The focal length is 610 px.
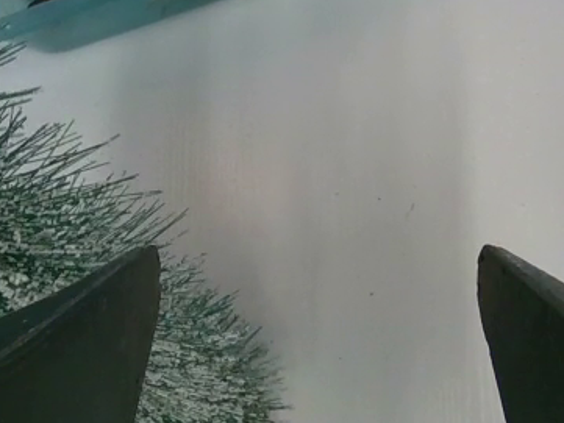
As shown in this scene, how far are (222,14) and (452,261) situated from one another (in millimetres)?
246

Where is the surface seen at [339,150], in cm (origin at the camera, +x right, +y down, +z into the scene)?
(3.7, -4.0, 39.6)

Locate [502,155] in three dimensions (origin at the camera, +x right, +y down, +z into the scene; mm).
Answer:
(130, -34, 357)

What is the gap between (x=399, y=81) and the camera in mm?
389

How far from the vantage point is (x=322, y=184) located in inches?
15.58

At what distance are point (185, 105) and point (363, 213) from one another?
158mm

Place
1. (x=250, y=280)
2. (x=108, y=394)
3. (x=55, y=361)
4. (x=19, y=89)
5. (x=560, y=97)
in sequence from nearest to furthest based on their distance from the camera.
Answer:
1. (x=55, y=361)
2. (x=108, y=394)
3. (x=560, y=97)
4. (x=250, y=280)
5. (x=19, y=89)

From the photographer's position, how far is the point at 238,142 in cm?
42.5

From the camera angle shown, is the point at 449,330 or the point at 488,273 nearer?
the point at 488,273

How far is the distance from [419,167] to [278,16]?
0.15 m

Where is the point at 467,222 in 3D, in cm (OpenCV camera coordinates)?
(10.9, 0.6, 35.7)

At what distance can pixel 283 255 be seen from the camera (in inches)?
15.63

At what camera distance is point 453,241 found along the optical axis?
0.36 metres

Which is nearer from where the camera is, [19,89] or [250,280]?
[250,280]

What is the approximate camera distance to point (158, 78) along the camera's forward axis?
1.510 ft

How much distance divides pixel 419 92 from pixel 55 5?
9.64 inches

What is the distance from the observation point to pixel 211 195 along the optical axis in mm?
425

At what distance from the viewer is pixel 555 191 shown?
342mm

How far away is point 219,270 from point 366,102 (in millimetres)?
148

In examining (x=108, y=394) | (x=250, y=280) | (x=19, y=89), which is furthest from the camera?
(x=19, y=89)

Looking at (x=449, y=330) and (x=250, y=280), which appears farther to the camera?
(x=250, y=280)

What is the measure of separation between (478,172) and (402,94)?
7.2cm

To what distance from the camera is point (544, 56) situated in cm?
35.8
